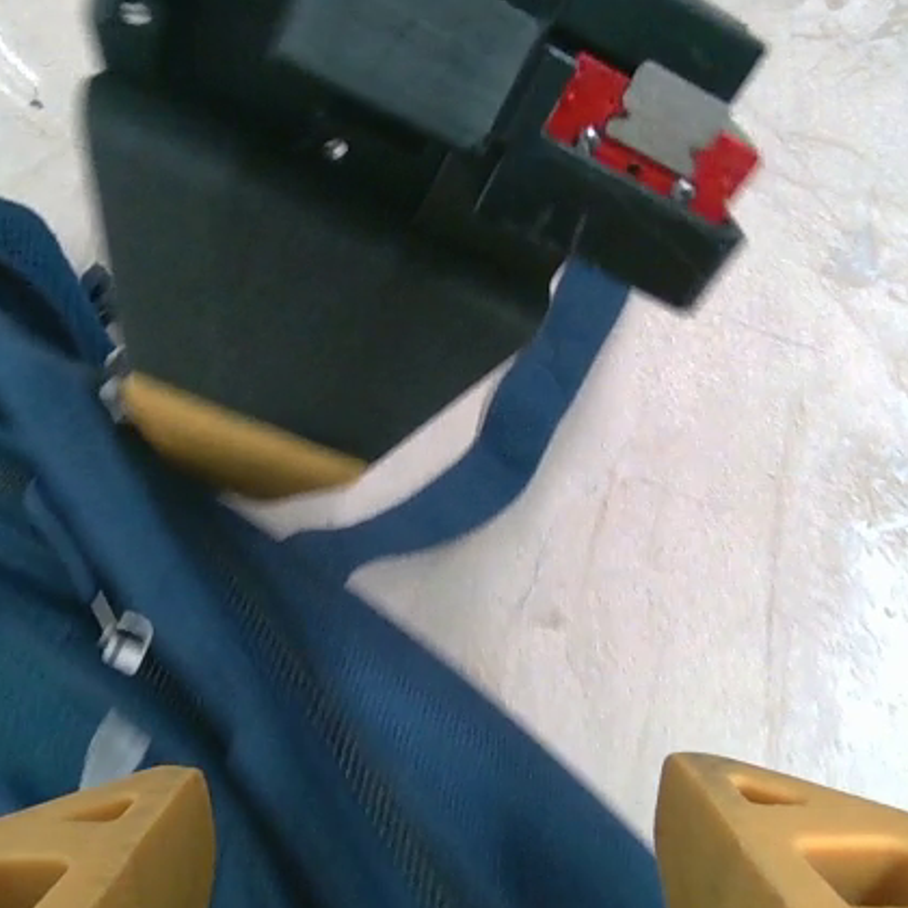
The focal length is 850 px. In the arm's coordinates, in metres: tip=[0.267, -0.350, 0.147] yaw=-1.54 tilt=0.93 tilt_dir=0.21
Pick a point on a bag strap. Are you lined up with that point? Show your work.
Bag strap: pixel (545, 375)
Where the gripper would land if lowered vertically: (546, 849)
Offset right in the image ≈ 0.008 m
Offset up in the image ≈ 0.129 m
Image right, in the arm's axes = (cos(yaw), sin(yaw)) = (cos(-1.54), sin(-1.54)) = (0.031, -1.000)
Image up, in the arm's axes = (-sin(yaw), cos(yaw)) = (1.000, 0.031)
Move = offset right × image right + offset up × image up = 0.008 × (0.031, -1.000) + 0.129 × (1.000, 0.031) = (0.129, -0.004) m
Goal = tip + move = (0.267, -0.350) + (0.129, -0.004) = (0.396, -0.354) m
Distance to move = √(0.129² + (-0.004)²) = 0.129 m
Lined up (within 0.02 m)? 0.129 ≥ 0.02, so no
